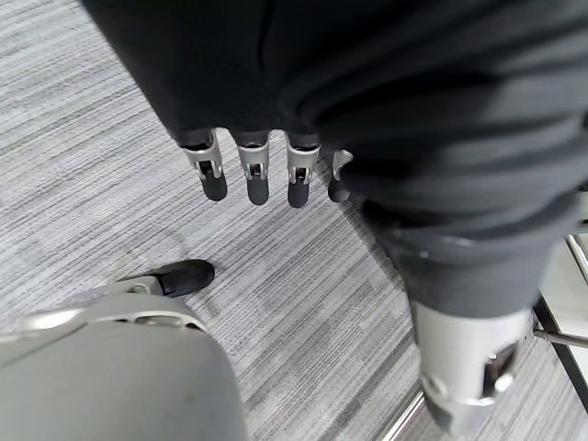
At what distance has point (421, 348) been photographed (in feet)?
0.233

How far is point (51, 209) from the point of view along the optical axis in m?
0.488

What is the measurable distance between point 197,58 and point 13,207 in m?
0.604

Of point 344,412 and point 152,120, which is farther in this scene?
point 344,412

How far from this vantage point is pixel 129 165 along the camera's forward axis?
537 mm

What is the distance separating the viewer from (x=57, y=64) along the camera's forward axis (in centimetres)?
50.3

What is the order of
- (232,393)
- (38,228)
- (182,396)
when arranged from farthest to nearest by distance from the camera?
1. (38,228)
2. (232,393)
3. (182,396)

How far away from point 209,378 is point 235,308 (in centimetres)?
46.3

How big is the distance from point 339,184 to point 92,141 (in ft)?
1.854

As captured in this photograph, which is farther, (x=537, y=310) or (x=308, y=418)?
(x=537, y=310)

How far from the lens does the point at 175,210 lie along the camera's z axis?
1.847 ft

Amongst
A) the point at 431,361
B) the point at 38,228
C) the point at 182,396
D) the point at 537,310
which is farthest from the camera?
the point at 537,310

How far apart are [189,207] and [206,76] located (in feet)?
1.784

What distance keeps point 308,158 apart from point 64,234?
0.523 metres

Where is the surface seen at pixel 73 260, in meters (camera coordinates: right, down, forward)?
(-0.389, 0.041, 0.494)

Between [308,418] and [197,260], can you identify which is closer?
[197,260]

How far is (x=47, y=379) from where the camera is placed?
4.50 inches

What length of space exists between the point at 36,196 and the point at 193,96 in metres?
0.580

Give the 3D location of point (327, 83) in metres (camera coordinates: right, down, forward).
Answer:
(0.005, -0.027, 0.052)

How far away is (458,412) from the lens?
0.068 meters

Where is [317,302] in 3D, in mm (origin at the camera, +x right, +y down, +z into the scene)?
(39, 153, 663)

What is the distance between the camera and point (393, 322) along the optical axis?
0.742 m

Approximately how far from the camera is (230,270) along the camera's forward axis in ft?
1.948
